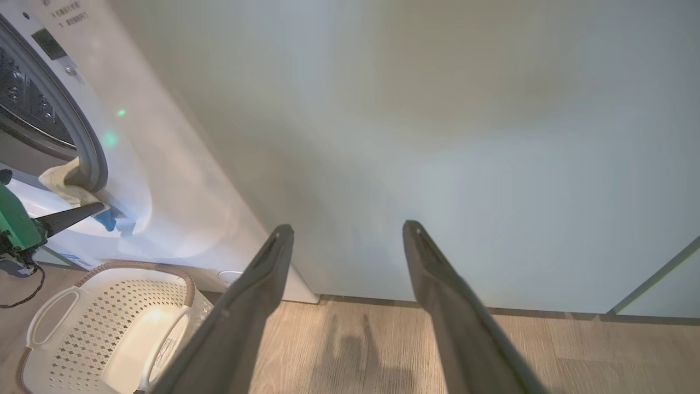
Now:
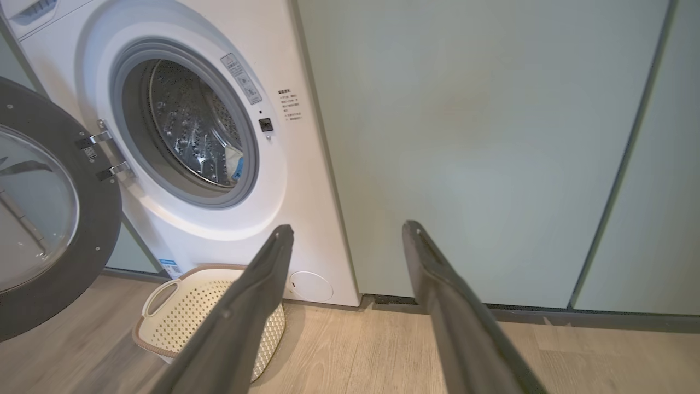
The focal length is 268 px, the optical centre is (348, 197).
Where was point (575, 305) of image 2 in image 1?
[620, 311]
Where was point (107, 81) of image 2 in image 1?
out of view
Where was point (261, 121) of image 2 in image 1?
[39, 38]
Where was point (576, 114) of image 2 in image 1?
out of view
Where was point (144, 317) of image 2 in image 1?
[31, 348]
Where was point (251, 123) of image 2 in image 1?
[29, 45]
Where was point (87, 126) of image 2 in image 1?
out of view
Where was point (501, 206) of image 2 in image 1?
[546, 189]
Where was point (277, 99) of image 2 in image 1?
out of view
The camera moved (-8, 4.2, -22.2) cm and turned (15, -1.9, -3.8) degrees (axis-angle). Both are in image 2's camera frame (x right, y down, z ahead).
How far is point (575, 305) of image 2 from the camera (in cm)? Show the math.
Same point in image 1: (620, 311)
Lens distortion: too large to triangulate
Depth ≈ 47.8 cm
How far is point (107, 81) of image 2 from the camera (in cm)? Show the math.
Same point in image 1: out of view, so can't triangulate
Depth ≈ 47.6 cm
